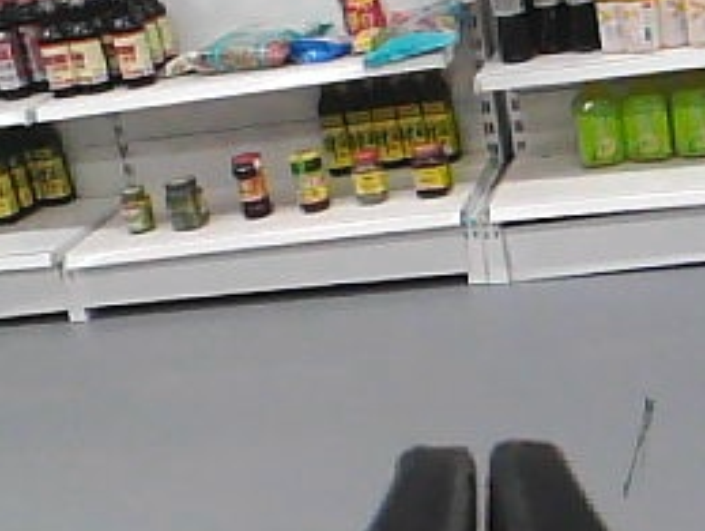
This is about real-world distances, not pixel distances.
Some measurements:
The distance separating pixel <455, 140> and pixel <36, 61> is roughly 0.92 metres.
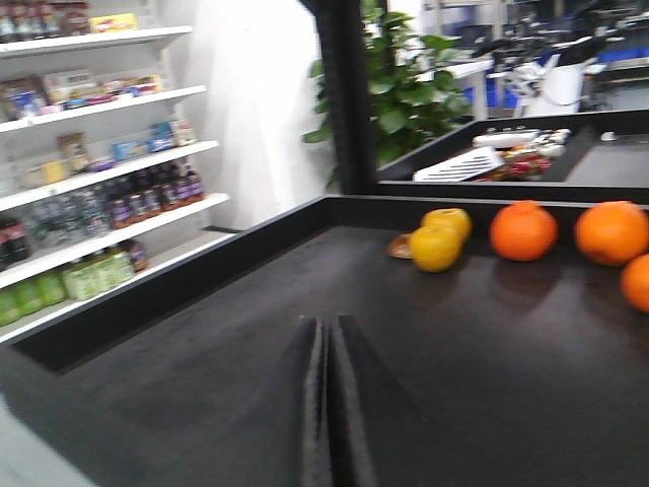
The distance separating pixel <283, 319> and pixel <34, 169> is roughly 2.06 metres.
